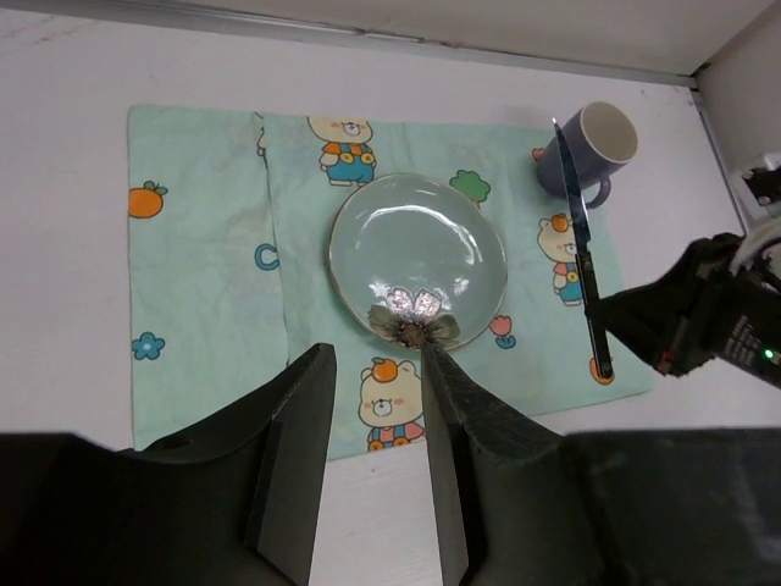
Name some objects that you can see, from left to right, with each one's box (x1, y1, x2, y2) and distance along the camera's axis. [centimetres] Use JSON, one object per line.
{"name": "green cartoon placemat", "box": [129, 106, 650, 458], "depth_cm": 46.3}
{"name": "light green plate", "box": [328, 175, 508, 349], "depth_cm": 51.4}
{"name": "purple mug", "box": [532, 101, 638, 209], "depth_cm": 54.5}

